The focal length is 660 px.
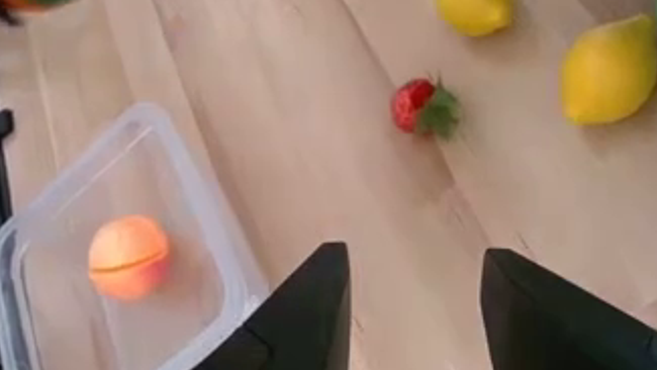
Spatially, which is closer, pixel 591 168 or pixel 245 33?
pixel 591 168

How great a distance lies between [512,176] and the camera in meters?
0.34

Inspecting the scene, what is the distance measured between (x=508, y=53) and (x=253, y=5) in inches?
8.19

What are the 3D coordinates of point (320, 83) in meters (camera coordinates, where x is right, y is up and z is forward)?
(-0.005, 0.067, 0.432)

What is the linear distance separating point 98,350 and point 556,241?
318 mm

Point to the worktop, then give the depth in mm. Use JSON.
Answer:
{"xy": [306, 57], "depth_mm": 445}

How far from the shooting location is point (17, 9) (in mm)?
249

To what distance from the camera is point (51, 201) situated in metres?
0.44

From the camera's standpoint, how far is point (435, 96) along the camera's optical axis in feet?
1.17

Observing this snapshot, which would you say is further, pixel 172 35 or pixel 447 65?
pixel 172 35

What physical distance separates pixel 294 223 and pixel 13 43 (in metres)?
0.41

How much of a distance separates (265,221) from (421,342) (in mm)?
131

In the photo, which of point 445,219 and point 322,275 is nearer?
point 322,275

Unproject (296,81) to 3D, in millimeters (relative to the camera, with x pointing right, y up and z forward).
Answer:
(-22, 70, 443)

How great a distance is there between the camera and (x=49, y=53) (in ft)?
1.99

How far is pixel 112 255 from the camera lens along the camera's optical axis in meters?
0.41

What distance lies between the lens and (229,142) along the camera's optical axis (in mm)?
458

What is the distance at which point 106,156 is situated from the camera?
0.42 m
